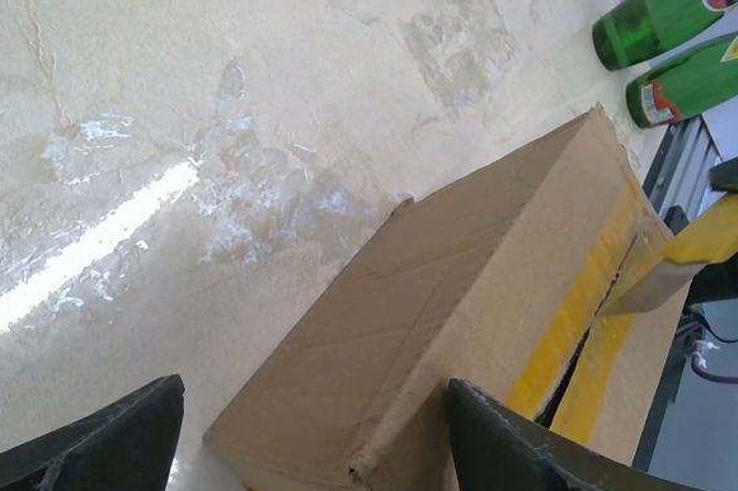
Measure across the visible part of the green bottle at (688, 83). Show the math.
True size ≈ 6.4 cm
Endpoints: (676, 57), (701, 111)
Apparent size = sqrt((701 - 676)^2 + (111 - 57)^2) = 60 px
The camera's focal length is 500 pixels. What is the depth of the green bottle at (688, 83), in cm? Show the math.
Depth = focal length * true size / apparent size = 500 * 6.4 / 60 = 53.3 cm
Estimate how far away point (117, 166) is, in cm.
23.5
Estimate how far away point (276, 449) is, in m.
0.170
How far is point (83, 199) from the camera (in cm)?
22.5
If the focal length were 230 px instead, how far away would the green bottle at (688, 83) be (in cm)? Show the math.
Depth = focal length * true size / apparent size = 230 * 6.4 / 60 = 24.5 cm
